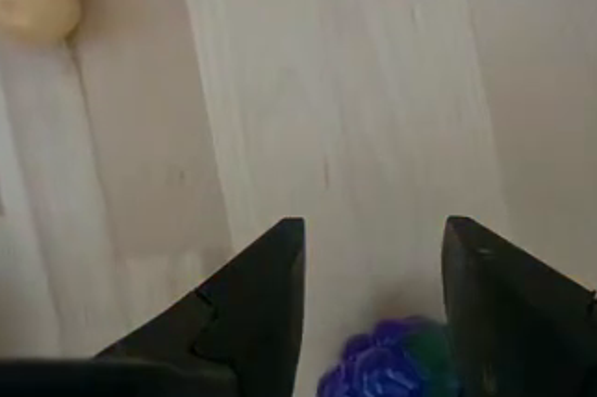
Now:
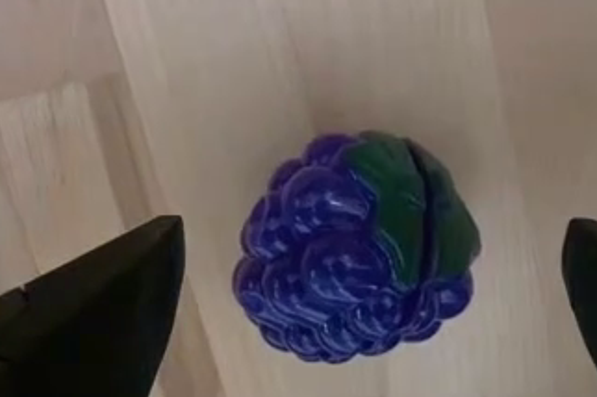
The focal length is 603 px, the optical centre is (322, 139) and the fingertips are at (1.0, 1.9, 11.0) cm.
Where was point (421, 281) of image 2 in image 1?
out of view
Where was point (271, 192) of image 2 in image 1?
[345, 362]
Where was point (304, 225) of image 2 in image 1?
[370, 392]
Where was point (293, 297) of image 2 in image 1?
out of view
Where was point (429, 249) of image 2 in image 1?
out of view
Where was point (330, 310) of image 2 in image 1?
out of view
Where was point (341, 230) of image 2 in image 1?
out of view
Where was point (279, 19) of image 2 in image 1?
[354, 220]
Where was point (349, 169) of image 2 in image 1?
[403, 350]
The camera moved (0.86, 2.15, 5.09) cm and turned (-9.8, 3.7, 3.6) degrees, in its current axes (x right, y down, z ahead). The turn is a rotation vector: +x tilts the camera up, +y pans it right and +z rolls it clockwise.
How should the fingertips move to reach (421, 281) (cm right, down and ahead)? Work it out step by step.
Match in image 1: out of view, so can't triangulate
Depth ≈ 11.1 cm
Right of the camera = (x - centre x) * depth / focal length = (421 - 322) * 11.1 / 603 = 1.8 cm
Down from the camera = (y - centre y) * depth / focal length = (281 - 139) * 11.1 / 603 = 2.6 cm
Offset = (right, down, depth) - fingertips = (1.8, 2.6, 11.1) - (1.0, 1.9, 11.0) = (0.8, 0.7, 0.1) cm
Between the fingers? yes
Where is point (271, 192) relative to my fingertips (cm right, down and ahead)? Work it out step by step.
Match in image 1: (345, 362)
Lens distortion: small
With the camera's turn undone = (345, 362) rotated by (9.8, -3.7, -3.6) degrees = (316, 250)
Parallax in y = 250 - 192 = 58 px
Pixels from centre = 250 - 139 = 111 px
Depth = (focal length * move down - pixels from centre * move ahead) / parallax = (603 * 2.15 - 111 * 5.09) / 58 = (1296.45 - 564.99) / 58 = 731.46 / 58 = 12.6 cm
Right of the camera = (x - centre x) * depth / focal length = (271 - 322) * 12.6 / 603 = -1.1 cm
Down from the camera = (y - centre y) * depth / focal length = (192 - 139) * 12.6 / 603 = 1.1 cm
Offset = (right, down, depth) - fingertips = (-1.1, 1.1, 12.6) - (1.0, 1.9, 11.0) = (-2.1, -0.8, 1.6) cm
Between the fingers? no
